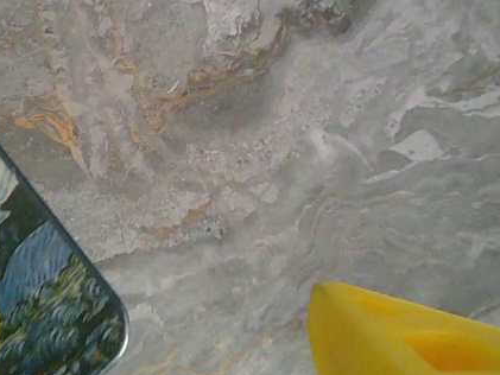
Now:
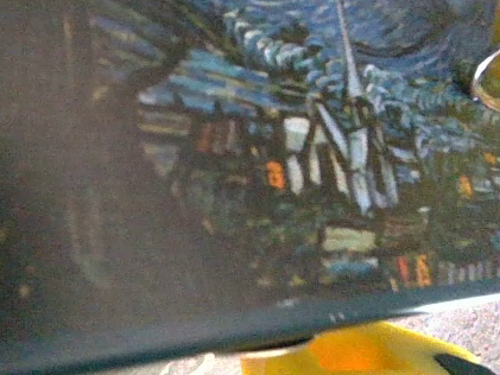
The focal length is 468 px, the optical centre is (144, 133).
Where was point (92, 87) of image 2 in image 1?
out of view
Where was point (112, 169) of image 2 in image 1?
out of view
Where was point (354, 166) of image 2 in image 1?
out of view
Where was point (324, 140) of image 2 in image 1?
out of view
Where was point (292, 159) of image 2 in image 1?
out of view
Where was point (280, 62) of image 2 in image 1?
out of view
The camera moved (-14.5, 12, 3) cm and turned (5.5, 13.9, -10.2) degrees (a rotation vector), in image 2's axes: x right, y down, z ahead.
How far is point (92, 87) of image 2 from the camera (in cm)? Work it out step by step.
In image 1: out of view, so can't triangulate
Depth by eye ≈ 3.7 cm
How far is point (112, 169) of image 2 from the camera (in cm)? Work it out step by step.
In image 1: out of view, so can't triangulate
Depth by eye ≈ 3.7 cm
